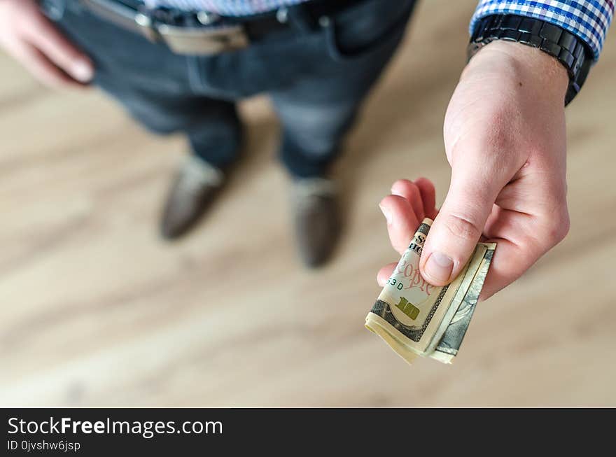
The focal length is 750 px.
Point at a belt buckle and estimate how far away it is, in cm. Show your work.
Location: (203, 38)
Opposite edges: (159, 37), (248, 40)
Size in pixels = √((248 - 159)² + (40 - 37)²) = 89 px
Real size ≈ 7.7 cm
Depth = focal length · real size / size in pixels = 750 · 7.7 / 89 = 64.9 cm
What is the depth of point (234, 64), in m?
0.690
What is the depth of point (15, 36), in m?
0.731
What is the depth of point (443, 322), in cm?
54.0
